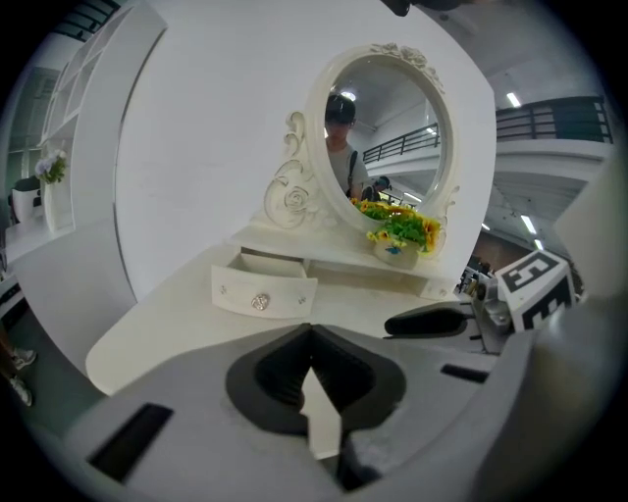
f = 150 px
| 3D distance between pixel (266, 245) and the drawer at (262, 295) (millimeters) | 112 |
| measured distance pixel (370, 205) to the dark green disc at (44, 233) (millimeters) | Not found. |
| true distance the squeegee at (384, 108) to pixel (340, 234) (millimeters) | No squeegee in view. |
